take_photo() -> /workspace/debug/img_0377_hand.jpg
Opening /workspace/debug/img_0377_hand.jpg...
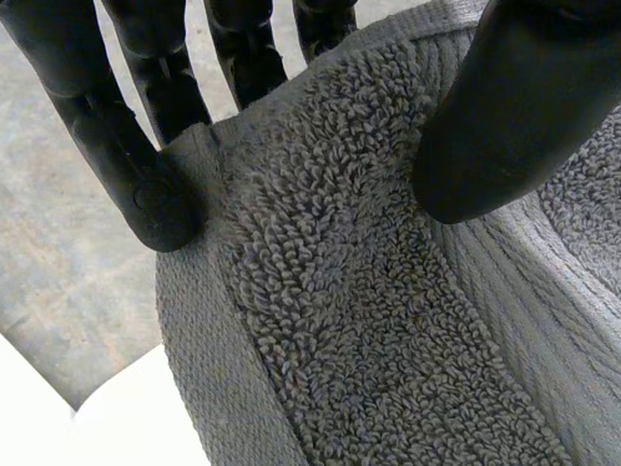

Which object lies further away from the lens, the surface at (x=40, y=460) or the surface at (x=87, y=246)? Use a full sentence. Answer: Of the two, the surface at (x=40, y=460) and the surface at (x=87, y=246), the farther is the surface at (x=87, y=246).
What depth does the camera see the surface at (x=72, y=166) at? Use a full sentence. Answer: From where the picture was taken, the surface at (x=72, y=166) is about 61.6 centimetres away.
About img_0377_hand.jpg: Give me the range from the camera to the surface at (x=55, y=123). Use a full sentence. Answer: From the lens, the surface at (x=55, y=123) is about 60.3 centimetres away.
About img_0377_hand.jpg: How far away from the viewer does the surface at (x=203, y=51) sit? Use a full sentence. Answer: The distance from the camera to the surface at (x=203, y=51) is 63.4 centimetres.
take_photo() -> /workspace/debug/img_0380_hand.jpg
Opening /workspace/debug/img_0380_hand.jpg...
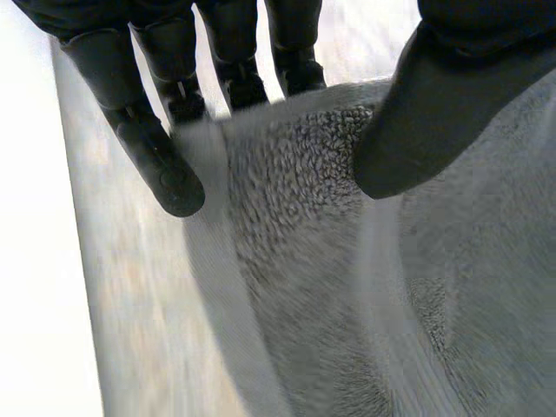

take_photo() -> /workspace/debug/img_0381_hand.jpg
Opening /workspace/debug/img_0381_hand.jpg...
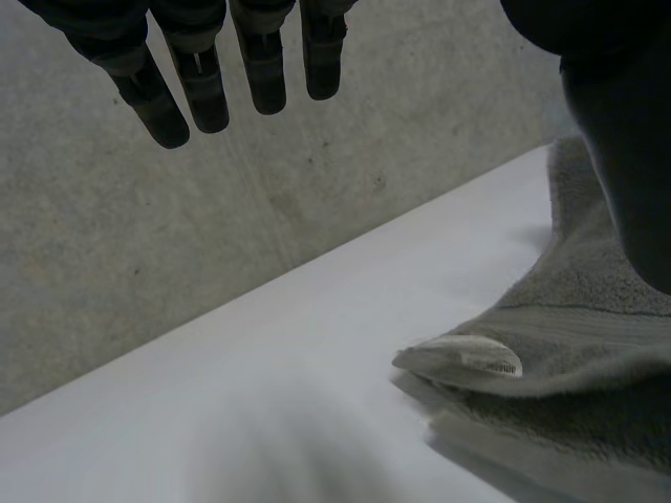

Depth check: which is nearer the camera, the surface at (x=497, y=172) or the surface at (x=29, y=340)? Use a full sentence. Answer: Of the surface at (x=497, y=172) and the surface at (x=29, y=340), the camera is closer to the surface at (x=29, y=340).
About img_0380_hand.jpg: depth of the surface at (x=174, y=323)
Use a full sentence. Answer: Along the camera's viewing axis, the surface at (x=174, y=323) is 51.7 centimetres out.
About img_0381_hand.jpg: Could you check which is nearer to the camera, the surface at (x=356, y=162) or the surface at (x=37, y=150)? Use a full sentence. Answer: Comparing the surface at (x=356, y=162) with the surface at (x=37, y=150), the nearer to the camera is the surface at (x=37, y=150).
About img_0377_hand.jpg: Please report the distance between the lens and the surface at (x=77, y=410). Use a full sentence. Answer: Along the camera's viewing axis, the surface at (x=77, y=410) is 67.3 centimetres out.
